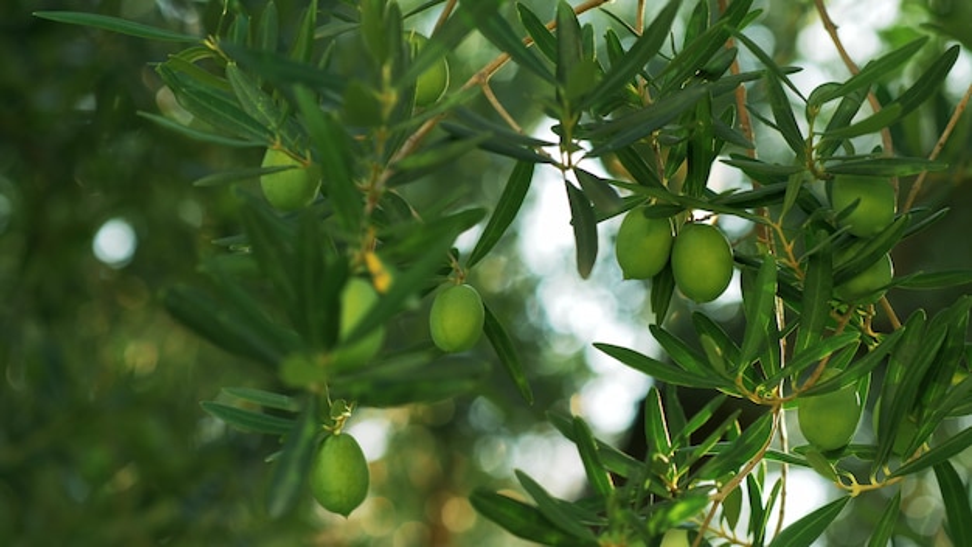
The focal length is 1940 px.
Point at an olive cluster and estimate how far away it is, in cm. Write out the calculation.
Position in the image: (679, 250)
Edge pixels: (618, 233), (732, 274)
Apparent span = √((732 − 618)² + (274 − 233)²) = 121 px
True span ≈ 3.6 cm
Distance from the camera = focal length × true span / apparent span = 1940 × 3.6 / 121 = 57.7 cm
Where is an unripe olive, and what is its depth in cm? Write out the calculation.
Position in the image: (350, 320)
Edge pixels: (353, 367), (361, 278)
Apparent span = √((361 − 353)² + (367 − 278)²) = 89 px
True span ≈ 2.1 cm
Distance from the camera = focal length × true span / apparent span = 1940 × 2.1 / 89 = 45.8 cm
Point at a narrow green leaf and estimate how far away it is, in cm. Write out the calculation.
Position in the image: (115, 25)
Edge pixels: (34, 11), (199, 39)
Apparent span = √((199 − 34)² + (39 − 11)²) = 167 px
True span ≈ 5.1 cm
Distance from the camera = focal length × true span / apparent span = 1940 × 5.1 / 167 = 59.2 cm
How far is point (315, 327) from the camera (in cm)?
45.7
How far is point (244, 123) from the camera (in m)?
0.561
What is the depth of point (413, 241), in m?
0.479
